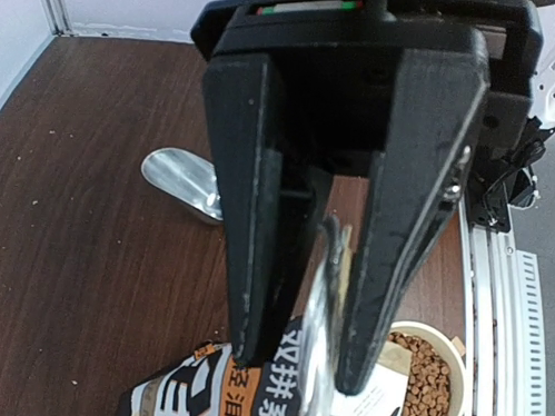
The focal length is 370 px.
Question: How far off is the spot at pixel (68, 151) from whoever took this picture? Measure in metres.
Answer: 0.449

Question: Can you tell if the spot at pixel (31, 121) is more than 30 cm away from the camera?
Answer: yes

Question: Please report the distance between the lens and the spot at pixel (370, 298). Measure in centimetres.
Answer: 7.6

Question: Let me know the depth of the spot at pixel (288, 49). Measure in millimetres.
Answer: 89

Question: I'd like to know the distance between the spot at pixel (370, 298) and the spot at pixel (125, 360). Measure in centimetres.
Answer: 33.7

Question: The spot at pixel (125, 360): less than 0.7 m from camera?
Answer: yes

